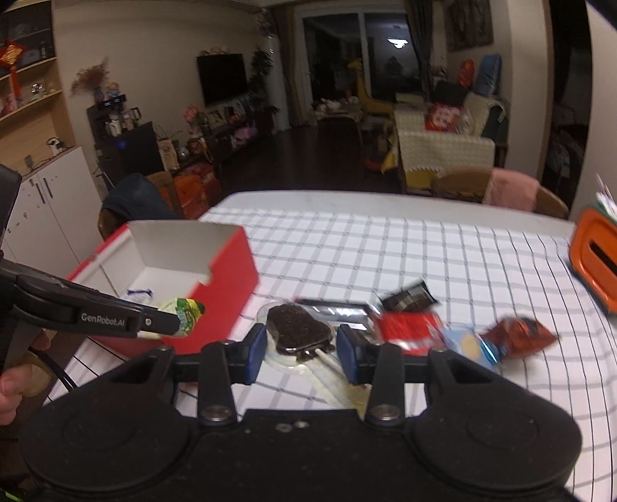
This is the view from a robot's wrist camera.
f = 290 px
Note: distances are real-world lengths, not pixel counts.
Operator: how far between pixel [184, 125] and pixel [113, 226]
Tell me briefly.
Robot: About 2.62 m.
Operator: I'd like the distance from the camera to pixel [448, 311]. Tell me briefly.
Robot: Its depth is about 0.38 m.
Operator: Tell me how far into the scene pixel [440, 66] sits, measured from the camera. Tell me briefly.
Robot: The depth is 3.41 m.
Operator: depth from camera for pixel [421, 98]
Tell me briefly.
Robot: Maybe 3.82 m.
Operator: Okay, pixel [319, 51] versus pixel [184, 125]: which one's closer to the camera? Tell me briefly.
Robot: Pixel [184, 125] sits closer.
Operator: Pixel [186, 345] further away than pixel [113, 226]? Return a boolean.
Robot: false
